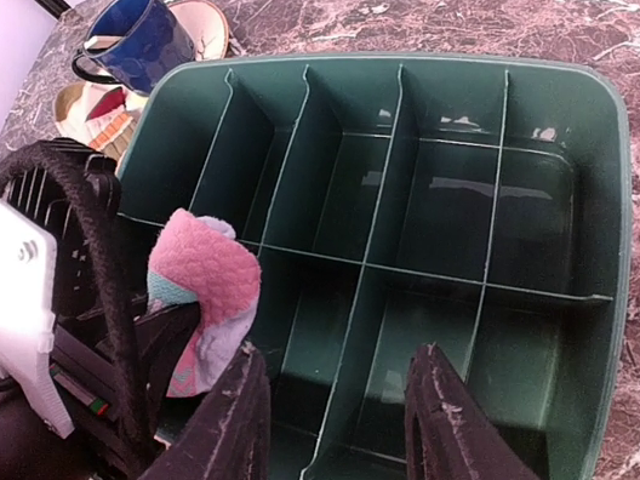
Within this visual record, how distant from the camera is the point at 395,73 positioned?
0.225m

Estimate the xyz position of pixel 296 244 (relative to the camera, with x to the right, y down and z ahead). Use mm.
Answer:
(-15, 3, 265)

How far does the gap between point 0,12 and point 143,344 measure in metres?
0.809

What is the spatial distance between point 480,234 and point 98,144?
35.9 cm

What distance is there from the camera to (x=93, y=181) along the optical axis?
105 mm

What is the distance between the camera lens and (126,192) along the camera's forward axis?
0.890 feet

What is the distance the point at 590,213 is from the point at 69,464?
0.272 metres

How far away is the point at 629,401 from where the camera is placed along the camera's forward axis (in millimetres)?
189

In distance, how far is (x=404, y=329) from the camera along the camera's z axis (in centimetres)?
25.2

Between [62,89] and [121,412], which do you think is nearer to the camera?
[121,412]

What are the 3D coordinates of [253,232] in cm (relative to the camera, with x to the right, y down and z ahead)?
(-5.0, -0.6, 31.0)

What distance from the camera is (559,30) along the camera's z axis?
0.269m

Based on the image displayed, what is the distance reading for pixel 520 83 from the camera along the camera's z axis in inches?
7.76

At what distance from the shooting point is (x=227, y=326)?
211 mm

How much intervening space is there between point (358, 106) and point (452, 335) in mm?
160

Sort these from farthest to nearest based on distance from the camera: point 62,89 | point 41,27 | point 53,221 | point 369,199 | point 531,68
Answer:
point 41,27 > point 62,89 > point 369,199 > point 531,68 > point 53,221

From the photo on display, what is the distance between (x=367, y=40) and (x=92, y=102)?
1.024ft

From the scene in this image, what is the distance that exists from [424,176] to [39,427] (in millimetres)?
257

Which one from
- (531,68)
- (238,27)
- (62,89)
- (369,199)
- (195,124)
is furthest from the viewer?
(62,89)

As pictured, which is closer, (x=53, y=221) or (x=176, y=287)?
(x=53, y=221)

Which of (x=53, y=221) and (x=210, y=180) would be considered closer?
(x=53, y=221)

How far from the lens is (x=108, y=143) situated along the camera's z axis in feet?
1.211

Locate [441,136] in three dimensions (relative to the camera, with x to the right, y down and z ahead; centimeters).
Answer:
(8.3, -7.1, 27.0)
